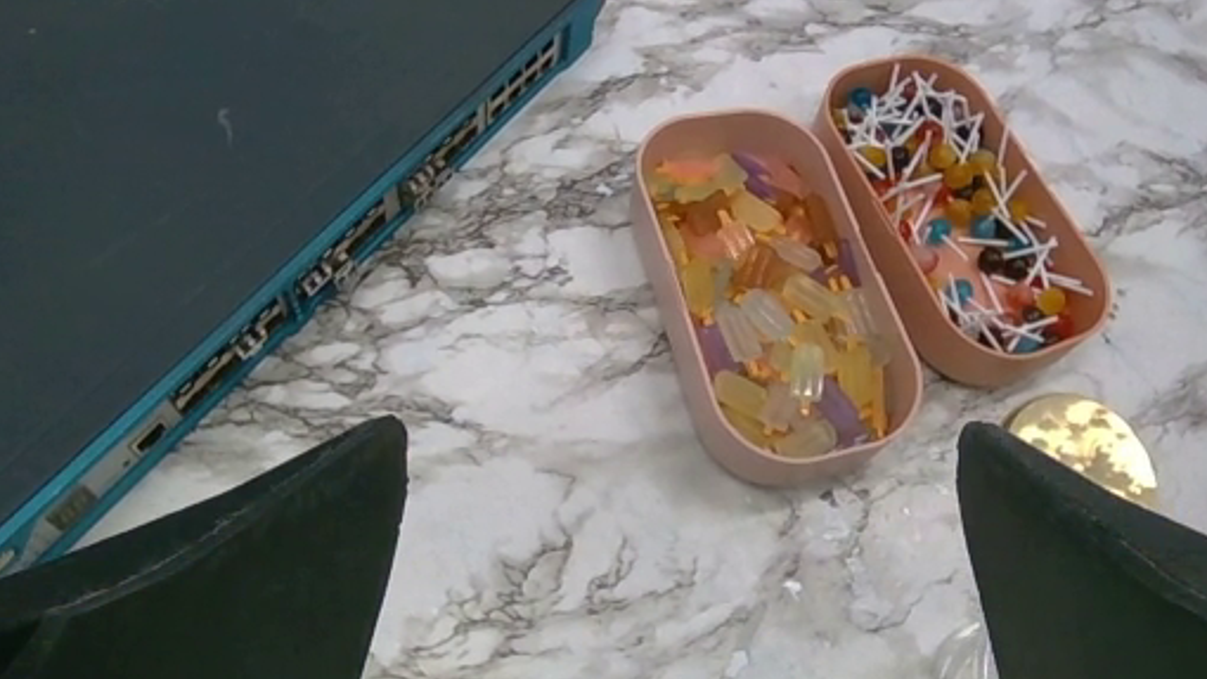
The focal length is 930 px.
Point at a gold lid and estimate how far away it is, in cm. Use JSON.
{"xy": [1070, 427], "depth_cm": 46.9}
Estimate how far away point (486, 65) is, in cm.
45.7
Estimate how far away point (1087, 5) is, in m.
0.648
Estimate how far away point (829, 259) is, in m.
0.468
